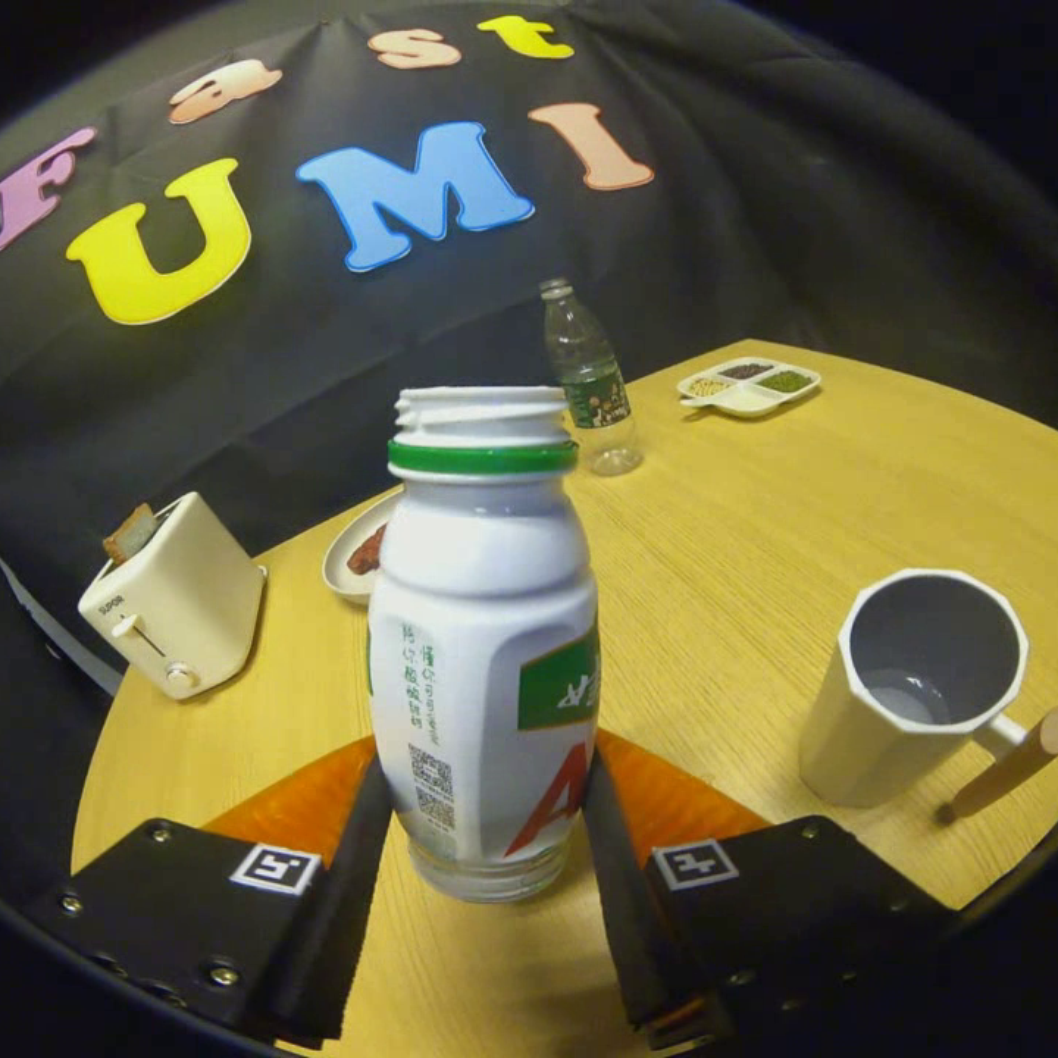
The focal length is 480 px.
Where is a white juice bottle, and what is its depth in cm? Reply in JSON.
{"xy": [481, 645], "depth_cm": 8.4}
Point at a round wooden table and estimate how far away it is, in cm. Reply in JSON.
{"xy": [758, 529], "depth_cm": 33.4}
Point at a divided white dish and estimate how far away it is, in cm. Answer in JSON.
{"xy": [748, 384], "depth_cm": 55.8}
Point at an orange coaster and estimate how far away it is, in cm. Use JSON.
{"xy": [297, 805], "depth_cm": 9.1}
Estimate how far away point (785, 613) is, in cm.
25.5
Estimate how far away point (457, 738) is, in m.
0.090
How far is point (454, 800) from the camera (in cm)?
9.7
